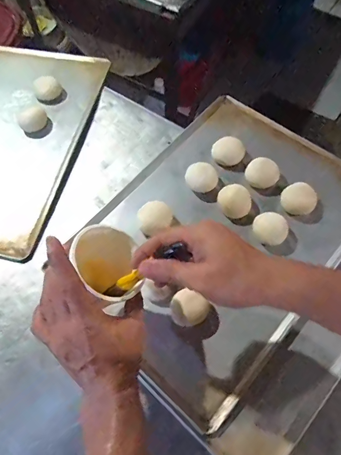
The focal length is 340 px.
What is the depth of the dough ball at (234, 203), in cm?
53.6
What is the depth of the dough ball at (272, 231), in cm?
51.7
